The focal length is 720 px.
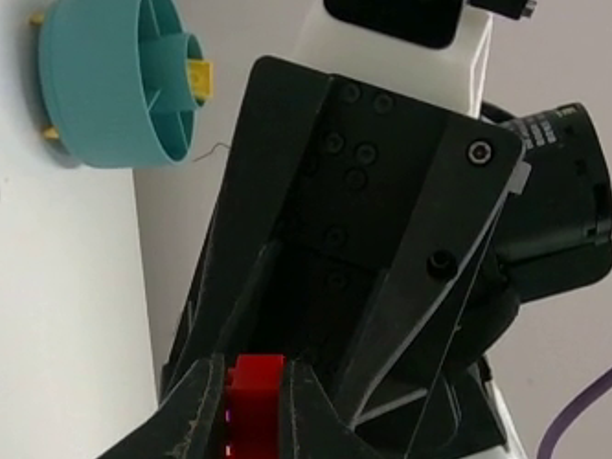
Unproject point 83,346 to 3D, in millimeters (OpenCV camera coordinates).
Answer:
(-193, 101, 614)

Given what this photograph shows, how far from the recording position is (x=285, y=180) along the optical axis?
193 millimetres

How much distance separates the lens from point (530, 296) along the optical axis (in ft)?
1.000

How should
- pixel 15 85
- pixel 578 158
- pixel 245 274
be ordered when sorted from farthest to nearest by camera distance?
pixel 15 85
pixel 578 158
pixel 245 274

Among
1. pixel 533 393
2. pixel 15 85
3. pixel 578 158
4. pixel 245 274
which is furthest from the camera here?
pixel 533 393

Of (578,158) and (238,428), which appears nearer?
(238,428)

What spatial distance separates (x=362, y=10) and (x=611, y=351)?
0.671 meters

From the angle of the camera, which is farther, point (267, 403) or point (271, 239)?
point (271, 239)

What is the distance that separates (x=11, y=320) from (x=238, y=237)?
37.4cm

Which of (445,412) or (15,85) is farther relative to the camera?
(15,85)

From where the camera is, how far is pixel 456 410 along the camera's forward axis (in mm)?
301

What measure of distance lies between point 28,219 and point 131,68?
0.137 metres

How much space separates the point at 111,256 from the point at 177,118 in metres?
0.157

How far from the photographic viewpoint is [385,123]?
206 millimetres

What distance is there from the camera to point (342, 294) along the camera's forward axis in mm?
208

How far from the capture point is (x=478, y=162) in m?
0.193

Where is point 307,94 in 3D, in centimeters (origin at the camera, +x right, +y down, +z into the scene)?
(0.0, -3.6, 20.0)

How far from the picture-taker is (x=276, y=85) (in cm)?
20.1

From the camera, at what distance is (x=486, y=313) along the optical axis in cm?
29.8

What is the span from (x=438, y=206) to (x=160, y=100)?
0.439 m

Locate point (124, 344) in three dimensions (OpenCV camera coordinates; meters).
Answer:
(-0.182, 0.115, 0.708)

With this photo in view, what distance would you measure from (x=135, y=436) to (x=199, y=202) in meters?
0.746

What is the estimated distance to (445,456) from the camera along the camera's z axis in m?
0.319
